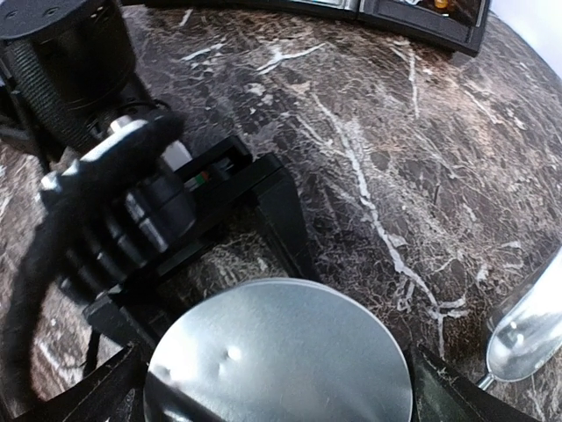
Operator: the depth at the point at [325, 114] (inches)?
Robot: 8.6
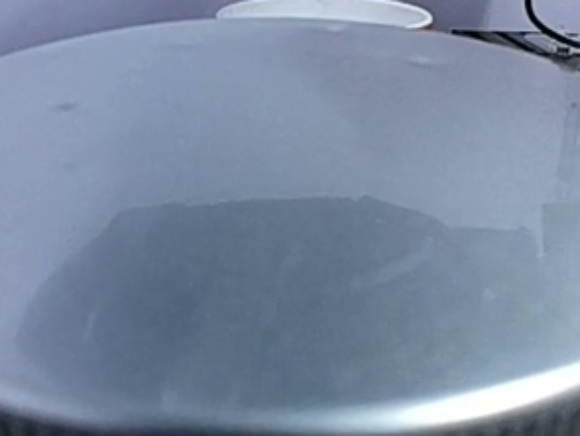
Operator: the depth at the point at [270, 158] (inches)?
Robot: 2.4
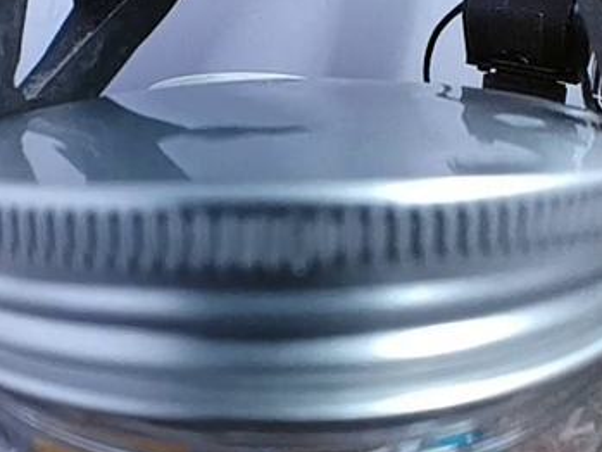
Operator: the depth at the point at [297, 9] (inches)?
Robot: 22.4
